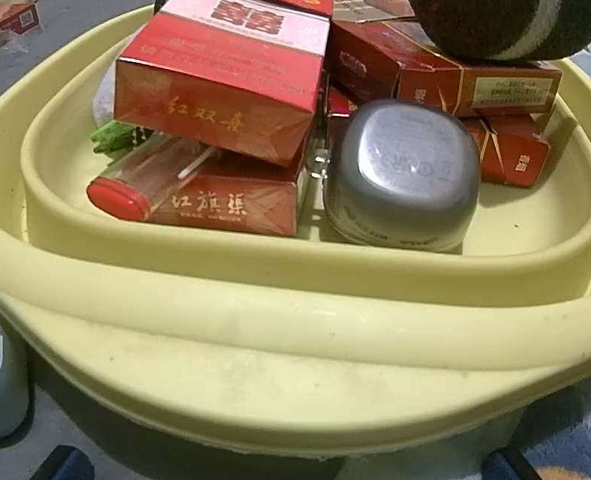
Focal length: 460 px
* **estimated 3D distance, the point at (547, 334) to the point at (399, 463):** 4.9 cm
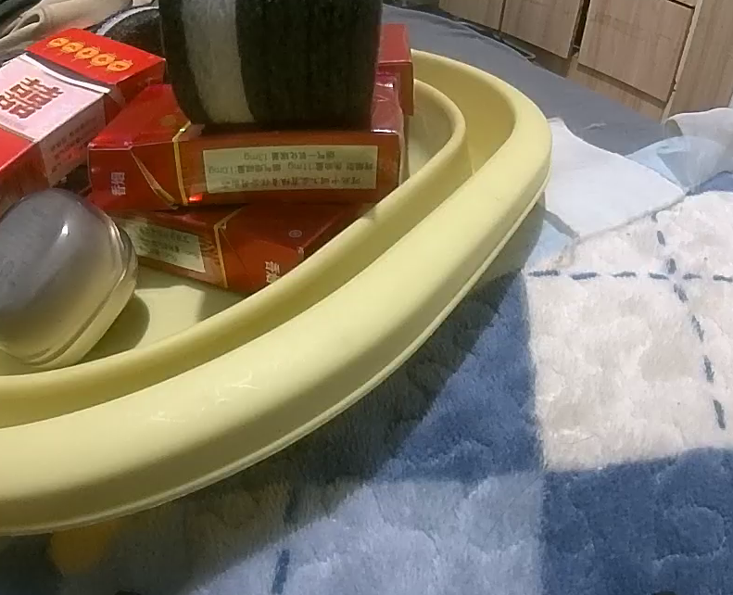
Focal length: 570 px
* **estimated 3D distance, the point at (339, 22) to the point at (570, 275):** 13.4 cm
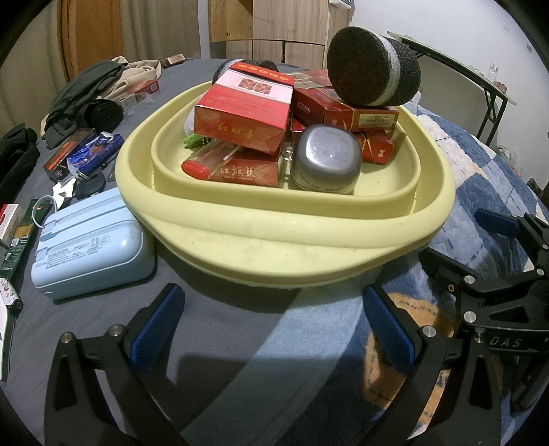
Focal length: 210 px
* **estimated 3D distance, the point at (166, 85) to the point at (307, 183):** 38.5 cm
